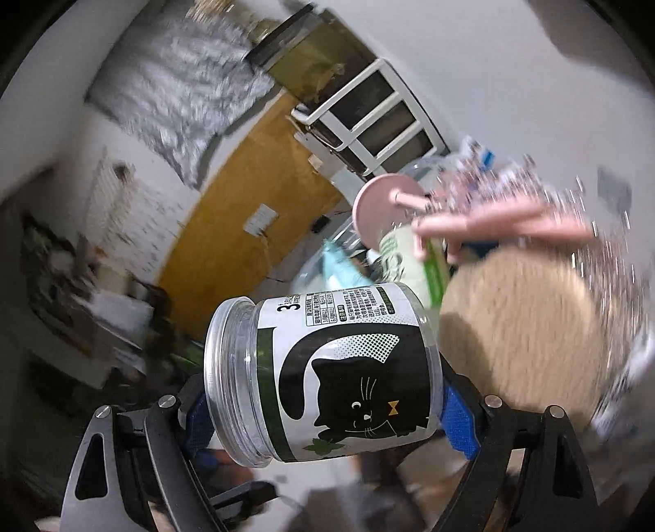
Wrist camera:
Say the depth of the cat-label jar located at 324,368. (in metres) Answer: approx. 0.082 metres
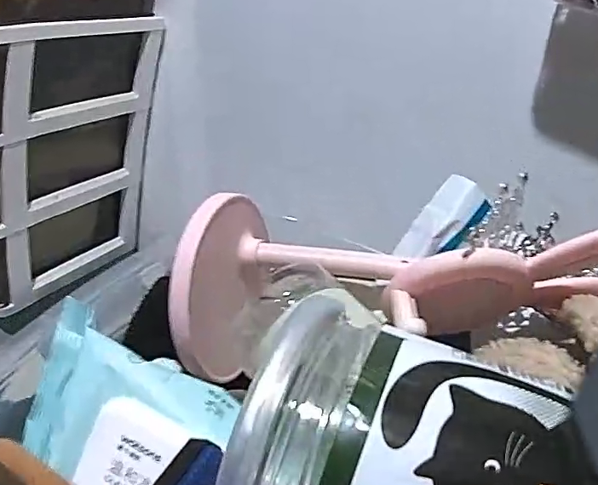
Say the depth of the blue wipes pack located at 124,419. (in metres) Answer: approx. 0.175 metres
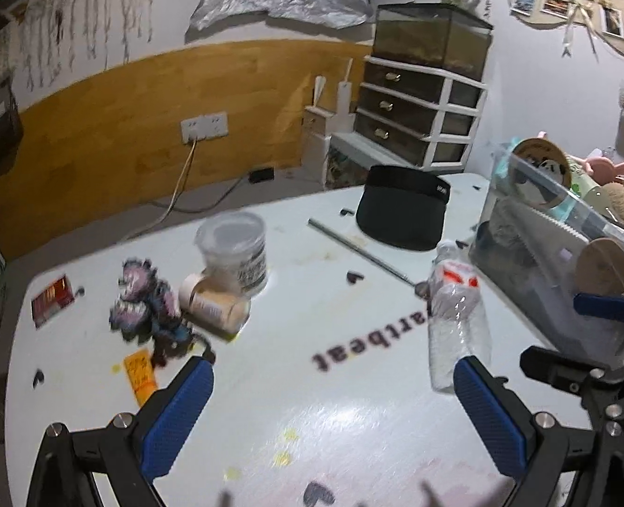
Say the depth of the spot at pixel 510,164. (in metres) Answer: approx. 0.311 metres
